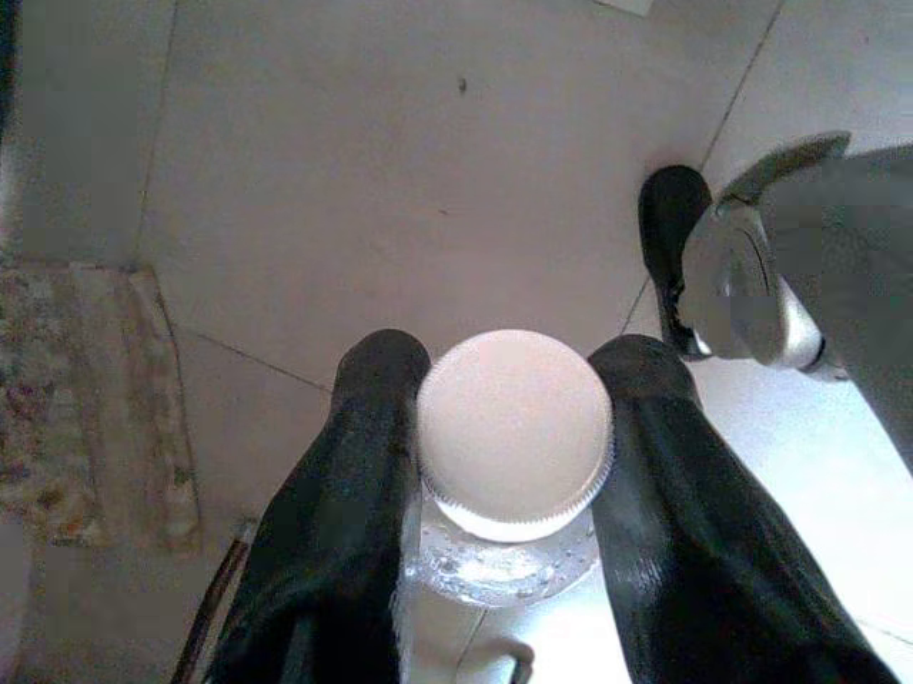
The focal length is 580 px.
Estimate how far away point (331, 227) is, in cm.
63.6
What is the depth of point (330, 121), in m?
0.609
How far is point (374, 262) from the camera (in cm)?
63.7
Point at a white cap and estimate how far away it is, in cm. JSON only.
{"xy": [515, 406], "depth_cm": 7.9}
